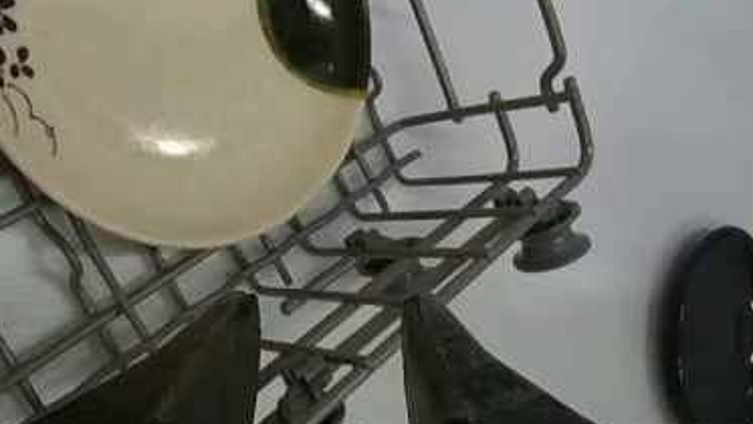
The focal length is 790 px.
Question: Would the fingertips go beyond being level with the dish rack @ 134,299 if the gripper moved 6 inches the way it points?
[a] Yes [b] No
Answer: a

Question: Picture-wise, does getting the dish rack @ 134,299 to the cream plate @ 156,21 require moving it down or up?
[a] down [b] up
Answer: b

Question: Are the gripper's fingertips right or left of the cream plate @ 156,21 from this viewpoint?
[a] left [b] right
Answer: b

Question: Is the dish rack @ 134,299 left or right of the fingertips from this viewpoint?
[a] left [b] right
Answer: a

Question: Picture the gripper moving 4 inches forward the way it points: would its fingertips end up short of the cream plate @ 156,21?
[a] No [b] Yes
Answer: b

